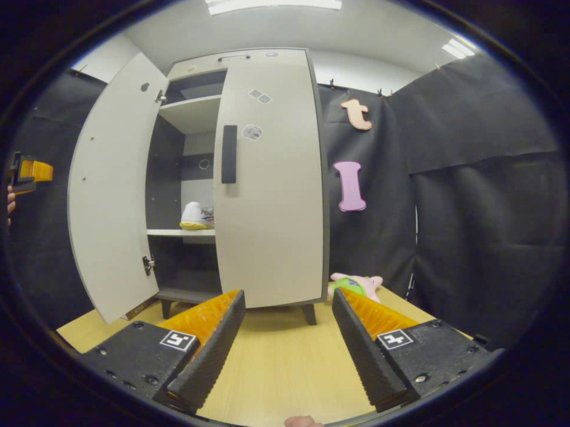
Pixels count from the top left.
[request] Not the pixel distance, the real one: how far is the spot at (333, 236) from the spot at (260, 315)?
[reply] approx 60.0 cm
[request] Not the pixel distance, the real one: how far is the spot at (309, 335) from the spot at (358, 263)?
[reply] approx 66.2 cm
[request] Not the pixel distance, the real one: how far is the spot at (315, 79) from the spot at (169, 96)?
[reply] approx 50.4 cm
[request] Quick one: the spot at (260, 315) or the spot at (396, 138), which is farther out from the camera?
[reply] The farther one is the spot at (396, 138).
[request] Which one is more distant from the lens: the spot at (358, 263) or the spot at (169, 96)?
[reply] I'd go with the spot at (358, 263).
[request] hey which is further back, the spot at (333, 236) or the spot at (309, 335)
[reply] The farther one is the spot at (333, 236).
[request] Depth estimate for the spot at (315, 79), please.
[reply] Around 43.3 cm.
